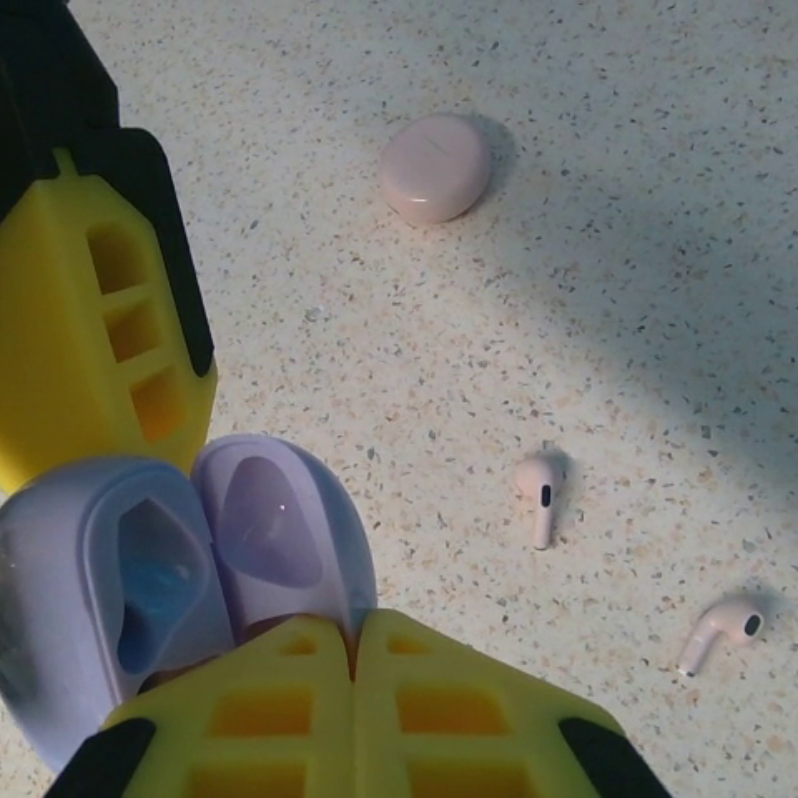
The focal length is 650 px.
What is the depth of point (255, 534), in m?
0.088
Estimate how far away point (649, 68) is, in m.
0.272
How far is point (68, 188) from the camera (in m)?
0.087
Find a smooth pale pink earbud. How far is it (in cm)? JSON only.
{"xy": [735, 619], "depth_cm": 19.8}
